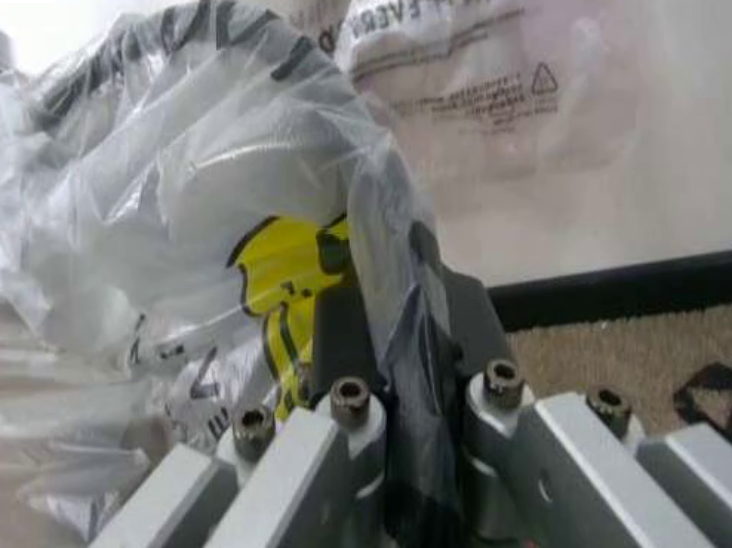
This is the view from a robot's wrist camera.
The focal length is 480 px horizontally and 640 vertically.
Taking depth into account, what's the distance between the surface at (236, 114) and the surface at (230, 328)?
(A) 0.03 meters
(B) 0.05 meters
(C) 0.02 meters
B
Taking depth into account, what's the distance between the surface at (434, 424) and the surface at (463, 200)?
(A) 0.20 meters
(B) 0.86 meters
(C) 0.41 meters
C
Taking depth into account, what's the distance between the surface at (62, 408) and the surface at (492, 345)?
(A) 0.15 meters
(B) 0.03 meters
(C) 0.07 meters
A
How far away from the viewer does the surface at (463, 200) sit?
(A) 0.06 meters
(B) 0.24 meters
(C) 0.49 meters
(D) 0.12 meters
C
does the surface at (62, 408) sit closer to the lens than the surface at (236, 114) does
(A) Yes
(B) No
B
